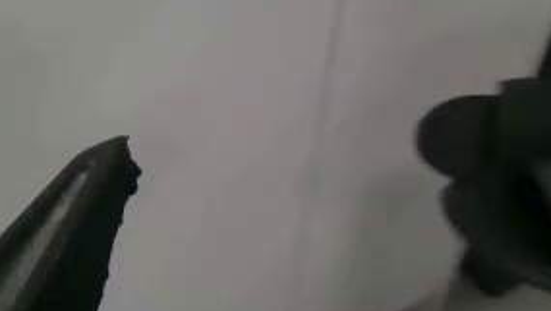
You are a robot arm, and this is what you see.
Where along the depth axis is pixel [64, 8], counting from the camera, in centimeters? 25.8 centimeters
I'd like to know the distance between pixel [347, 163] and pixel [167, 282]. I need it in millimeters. 141 millimeters
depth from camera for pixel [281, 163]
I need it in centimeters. 38.7 centimeters
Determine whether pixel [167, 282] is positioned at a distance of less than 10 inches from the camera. no
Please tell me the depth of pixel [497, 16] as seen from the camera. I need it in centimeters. 45.0 centimeters
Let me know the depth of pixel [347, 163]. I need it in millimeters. 426 millimeters
